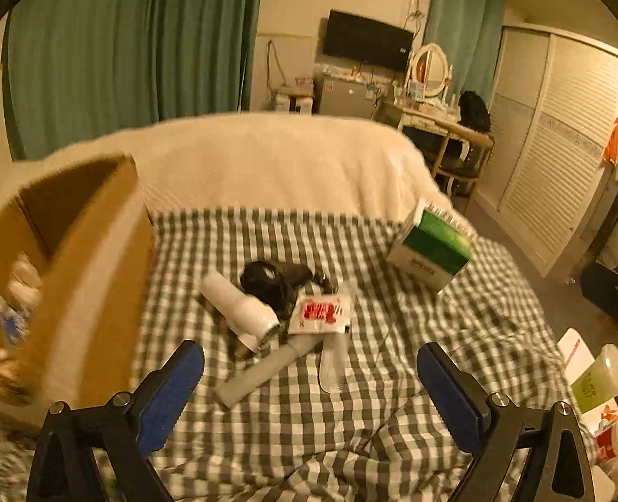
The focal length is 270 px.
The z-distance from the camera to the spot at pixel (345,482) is 15.1 cm.
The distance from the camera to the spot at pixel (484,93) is 183.5 cm.
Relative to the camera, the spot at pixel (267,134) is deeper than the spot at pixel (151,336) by 27.3 cm.
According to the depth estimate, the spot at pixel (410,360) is 26.2 cm from the camera.
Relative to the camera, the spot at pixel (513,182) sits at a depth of 176.1 cm.
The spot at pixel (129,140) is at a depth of 48.9 cm.
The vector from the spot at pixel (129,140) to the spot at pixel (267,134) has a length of 34.4 cm.
